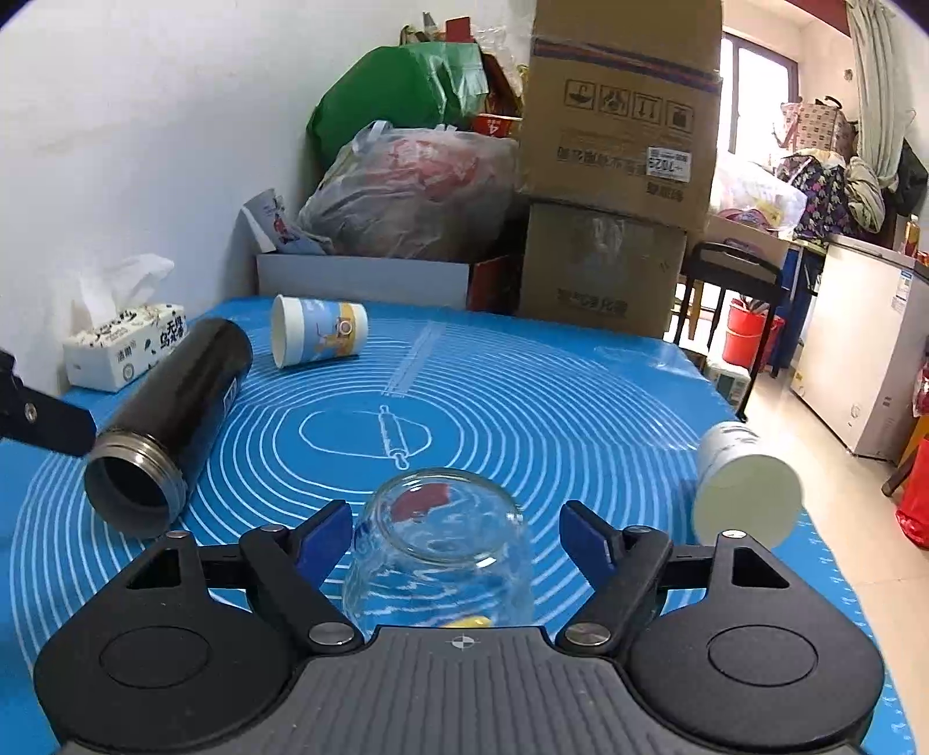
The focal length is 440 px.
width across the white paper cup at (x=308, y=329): 5.8 centimeters
